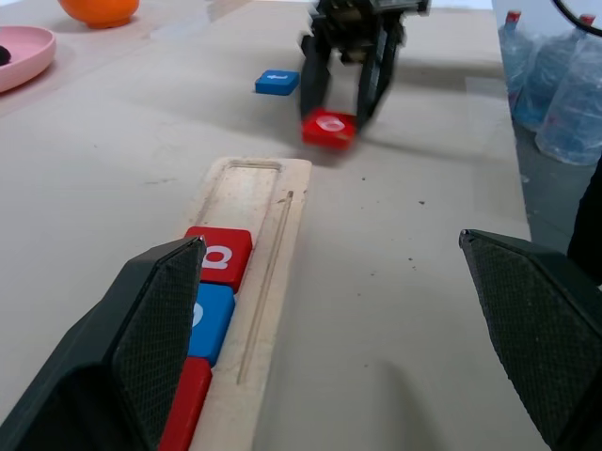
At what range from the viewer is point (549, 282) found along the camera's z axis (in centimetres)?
6.8

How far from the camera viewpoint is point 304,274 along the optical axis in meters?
0.17

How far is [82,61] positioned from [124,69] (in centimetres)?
6.7

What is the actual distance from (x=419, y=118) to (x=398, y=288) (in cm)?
16.4

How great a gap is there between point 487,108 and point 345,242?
0.626 ft

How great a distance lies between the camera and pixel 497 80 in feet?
1.08

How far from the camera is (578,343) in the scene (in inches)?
2.38

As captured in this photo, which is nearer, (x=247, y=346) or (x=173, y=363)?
(x=173, y=363)

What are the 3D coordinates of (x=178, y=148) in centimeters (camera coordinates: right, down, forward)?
(-8.5, -5.3, 25.2)

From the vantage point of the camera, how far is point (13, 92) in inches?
13.24

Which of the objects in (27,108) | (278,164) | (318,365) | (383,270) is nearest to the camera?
(318,365)

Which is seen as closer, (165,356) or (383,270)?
(165,356)

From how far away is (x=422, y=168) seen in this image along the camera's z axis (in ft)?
0.74

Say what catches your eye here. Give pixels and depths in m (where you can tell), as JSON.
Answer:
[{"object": "tabletop", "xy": [113, 178]}, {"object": "wooden tray", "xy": [273, 244], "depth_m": 0.175}, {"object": "red block", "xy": [188, 408], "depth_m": 0.113}, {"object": "blue block", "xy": [210, 321], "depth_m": 0.134}]

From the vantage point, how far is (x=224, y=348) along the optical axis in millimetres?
132

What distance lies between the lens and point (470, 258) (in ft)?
0.32

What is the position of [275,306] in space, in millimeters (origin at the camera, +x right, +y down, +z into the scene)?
(-11, 32, 148)

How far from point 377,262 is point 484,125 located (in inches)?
6.46
